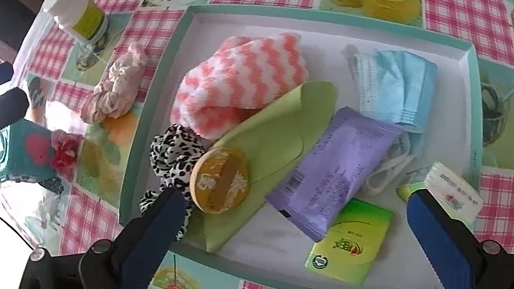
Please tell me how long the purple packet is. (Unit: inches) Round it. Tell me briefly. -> It measures roughly 4 inches.
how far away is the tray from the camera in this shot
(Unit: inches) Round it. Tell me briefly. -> I'd estimate 8 inches.
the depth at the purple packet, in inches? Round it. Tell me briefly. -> Estimated at 7 inches.
